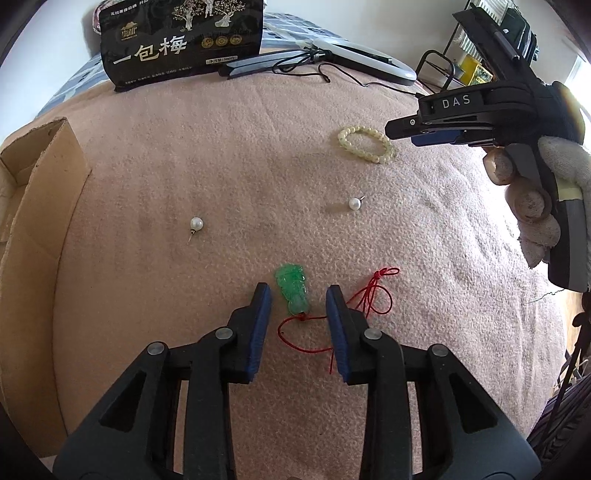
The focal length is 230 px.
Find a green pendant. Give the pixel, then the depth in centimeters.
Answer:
(292, 291), 12.7 centimeters

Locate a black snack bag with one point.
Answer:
(183, 40)

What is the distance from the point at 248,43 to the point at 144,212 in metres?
0.273

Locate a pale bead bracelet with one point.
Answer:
(365,143)

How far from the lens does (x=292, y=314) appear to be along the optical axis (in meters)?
0.120

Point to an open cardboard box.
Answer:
(44, 184)

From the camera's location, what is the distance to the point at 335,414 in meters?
0.095

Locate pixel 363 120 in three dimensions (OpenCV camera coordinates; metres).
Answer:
(0.079, -0.133, 0.238)

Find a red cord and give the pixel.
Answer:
(371, 295)

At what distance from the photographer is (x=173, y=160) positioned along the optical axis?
16.1cm

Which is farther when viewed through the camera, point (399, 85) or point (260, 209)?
point (399, 85)

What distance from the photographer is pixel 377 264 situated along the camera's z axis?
0.477ft

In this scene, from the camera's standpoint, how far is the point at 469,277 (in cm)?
15.5

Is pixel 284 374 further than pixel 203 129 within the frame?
No

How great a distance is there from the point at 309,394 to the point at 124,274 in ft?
0.429

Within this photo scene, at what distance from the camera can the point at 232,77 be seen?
0.793ft

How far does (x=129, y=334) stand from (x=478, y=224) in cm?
31.8

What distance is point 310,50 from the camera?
0.990 ft

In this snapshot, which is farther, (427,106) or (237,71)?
(237,71)

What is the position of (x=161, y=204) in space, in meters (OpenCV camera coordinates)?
(-0.095, -0.020, 0.140)

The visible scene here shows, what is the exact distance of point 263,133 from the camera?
0.192 meters

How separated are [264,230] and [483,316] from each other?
198mm
